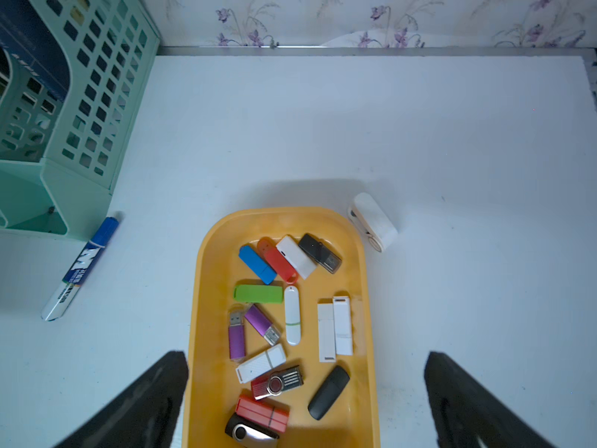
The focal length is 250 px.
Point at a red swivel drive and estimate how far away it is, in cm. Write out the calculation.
Position in the image: (274, 258)
Edge pixels: (260, 239), (294, 283)
Size in the image = sqrt((294 - 260)**2 + (283 - 239)**2) = 56 px
True size ~ 6.2 cm
Depth = focal length * true size / size in the image = 250 * 6.2 / 56 = 27.7 cm
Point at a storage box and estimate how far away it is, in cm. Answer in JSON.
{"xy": [346, 428], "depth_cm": 25.9}
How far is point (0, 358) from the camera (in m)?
0.298
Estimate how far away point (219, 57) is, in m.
0.392
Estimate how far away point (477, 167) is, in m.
0.320
